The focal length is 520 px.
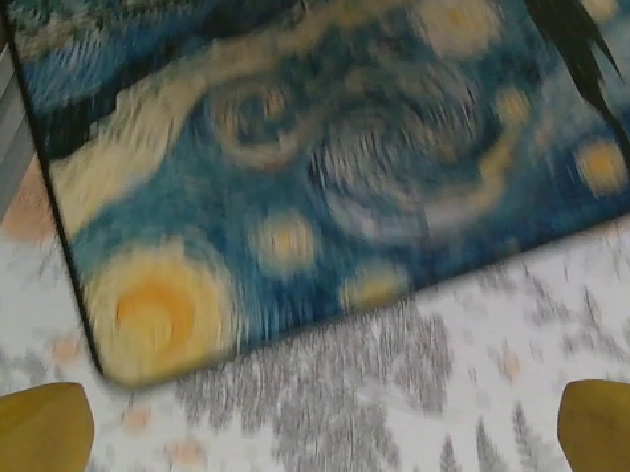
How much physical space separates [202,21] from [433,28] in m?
0.083

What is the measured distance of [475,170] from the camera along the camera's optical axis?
0.577 feet

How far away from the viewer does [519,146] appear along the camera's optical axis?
176mm

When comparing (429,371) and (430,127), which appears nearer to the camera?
(430,127)

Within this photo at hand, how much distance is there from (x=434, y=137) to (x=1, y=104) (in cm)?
25.2

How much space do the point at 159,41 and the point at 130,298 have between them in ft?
0.299

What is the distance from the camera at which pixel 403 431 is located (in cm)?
24.9

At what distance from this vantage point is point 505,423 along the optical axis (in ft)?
0.814

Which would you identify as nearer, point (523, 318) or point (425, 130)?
point (425, 130)

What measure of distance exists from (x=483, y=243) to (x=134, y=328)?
12.0cm

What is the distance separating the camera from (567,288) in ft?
0.836

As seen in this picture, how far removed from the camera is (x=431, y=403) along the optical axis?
9.85 inches

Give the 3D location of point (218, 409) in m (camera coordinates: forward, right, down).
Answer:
(0.253, -0.046, 0.083)

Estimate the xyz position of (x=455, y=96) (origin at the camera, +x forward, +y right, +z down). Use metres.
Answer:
(0.179, 0.050, -0.049)

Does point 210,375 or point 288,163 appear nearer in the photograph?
point 288,163

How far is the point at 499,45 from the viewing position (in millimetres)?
181

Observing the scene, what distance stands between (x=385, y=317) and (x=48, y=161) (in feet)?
0.531

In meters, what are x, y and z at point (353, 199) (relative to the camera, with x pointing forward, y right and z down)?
(0.176, 0.013, -0.013)

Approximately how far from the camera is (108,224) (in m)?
0.177

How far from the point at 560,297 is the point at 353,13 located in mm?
171

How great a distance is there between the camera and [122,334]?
0.568 feet
